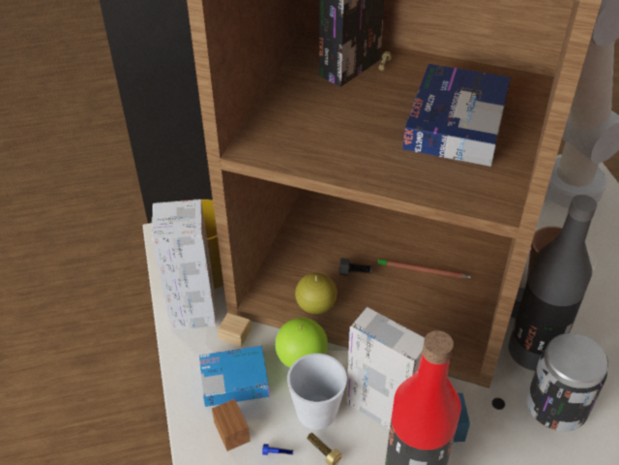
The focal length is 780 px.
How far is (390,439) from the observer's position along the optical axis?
925 mm

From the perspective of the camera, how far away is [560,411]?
1025 millimetres

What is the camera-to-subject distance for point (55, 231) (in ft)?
8.57

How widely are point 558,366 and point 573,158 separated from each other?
1.512ft

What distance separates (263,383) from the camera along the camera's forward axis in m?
1.09

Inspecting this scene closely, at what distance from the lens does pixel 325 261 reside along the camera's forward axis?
1.26m

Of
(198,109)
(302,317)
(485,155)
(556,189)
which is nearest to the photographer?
(485,155)

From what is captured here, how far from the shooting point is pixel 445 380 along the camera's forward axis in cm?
83.1

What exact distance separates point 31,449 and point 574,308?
1.56 m

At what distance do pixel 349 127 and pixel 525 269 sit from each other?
1.438ft

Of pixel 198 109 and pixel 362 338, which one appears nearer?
pixel 362 338

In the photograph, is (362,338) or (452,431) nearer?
(452,431)

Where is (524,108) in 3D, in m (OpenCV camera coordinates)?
(0.289, -0.167, 1.044)

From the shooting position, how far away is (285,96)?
3.494 feet

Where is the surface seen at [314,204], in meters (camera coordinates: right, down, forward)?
(0.009, -0.048, 1.351)

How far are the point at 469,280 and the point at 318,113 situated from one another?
1.267ft

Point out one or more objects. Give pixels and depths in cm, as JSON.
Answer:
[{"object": "box", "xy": [456, 114], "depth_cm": 97.6}, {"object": "cup", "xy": [316, 386], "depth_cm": 108.8}, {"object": "jar", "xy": [567, 382], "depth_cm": 98.6}]

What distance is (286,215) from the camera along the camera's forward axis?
1.33 meters
